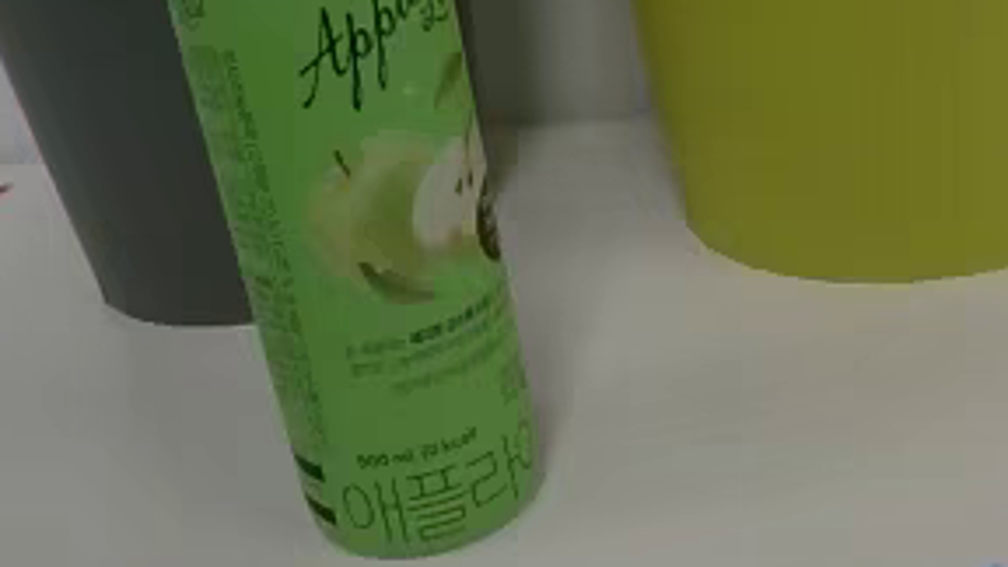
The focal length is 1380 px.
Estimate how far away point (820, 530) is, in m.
0.333
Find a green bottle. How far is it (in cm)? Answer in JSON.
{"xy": [313, 15], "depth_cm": 28.7}
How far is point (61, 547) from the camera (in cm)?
37.6
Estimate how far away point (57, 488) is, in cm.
40.5
